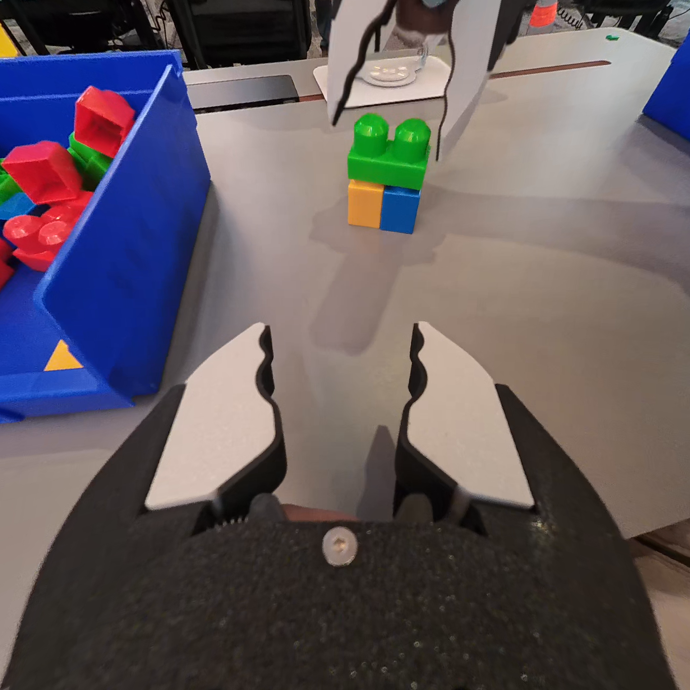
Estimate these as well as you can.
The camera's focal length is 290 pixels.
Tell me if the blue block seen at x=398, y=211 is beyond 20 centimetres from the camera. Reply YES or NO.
YES
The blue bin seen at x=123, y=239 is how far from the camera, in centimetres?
Around 16.1 centimetres.
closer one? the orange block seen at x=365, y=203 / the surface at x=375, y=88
The orange block seen at x=365, y=203 is closer to the camera.
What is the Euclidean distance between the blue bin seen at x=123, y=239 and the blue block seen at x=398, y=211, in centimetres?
That's roughly 20.7 centimetres.
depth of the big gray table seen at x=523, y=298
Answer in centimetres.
23.5 centimetres, roughly.
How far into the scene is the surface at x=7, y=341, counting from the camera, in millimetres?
It's about 218 millimetres away.
